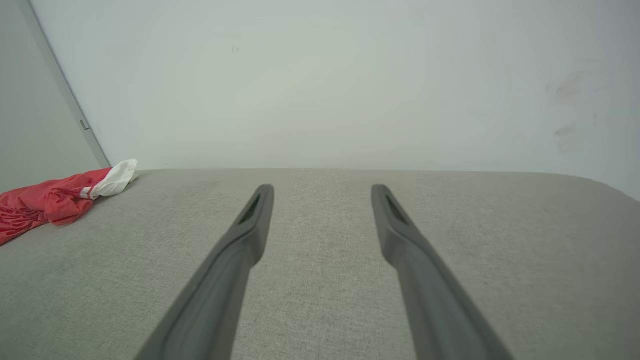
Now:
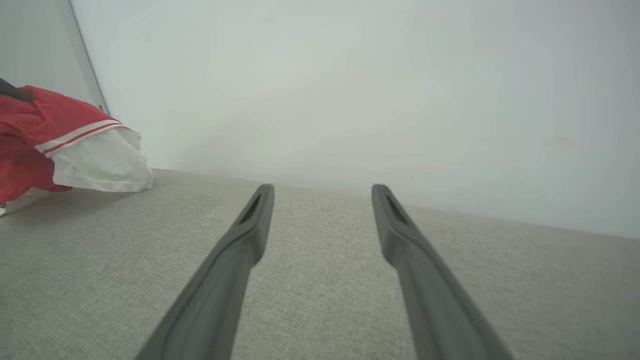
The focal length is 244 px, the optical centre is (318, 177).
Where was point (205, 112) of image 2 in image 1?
[186, 116]
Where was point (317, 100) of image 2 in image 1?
[284, 97]
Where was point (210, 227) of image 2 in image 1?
[216, 199]
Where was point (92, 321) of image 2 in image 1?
[152, 260]
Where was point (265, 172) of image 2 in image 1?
[246, 162]
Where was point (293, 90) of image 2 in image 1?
[263, 90]
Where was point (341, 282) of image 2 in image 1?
[313, 215]
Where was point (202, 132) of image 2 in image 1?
[185, 134]
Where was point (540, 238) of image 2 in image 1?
[445, 178]
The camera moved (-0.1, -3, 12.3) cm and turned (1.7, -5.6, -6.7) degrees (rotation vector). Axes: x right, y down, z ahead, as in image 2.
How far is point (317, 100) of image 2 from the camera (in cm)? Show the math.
Same point in image 1: (284, 97)
Lens distortion: small
With the camera's turn undone = (284, 97) rotated by (-1.7, 5.6, 6.7) degrees = (317, 103)
Disparity in y = 103 − 100 = 3 px, too small to triangulate
Estimated depth ≈ 52.3 cm
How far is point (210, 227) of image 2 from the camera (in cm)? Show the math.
Same point in image 1: (216, 199)
Lens distortion: small
With the camera's turn undone = (216, 199) rotated by (-1.7, 5.6, 6.7) degrees = (241, 195)
Disparity in y = 195 − 227 = -32 px
Pixels from centre = 195 − 177 = 18 px
Depth = (focal length × move down − pixels from centre × move ahead) ÷ disparity = (244 × (-3) − 18 × 12.3) ÷ (-32) = (-732 − 221.4) ÷ (-32) = -953.4 ÷ (-32) = 29.8 cm
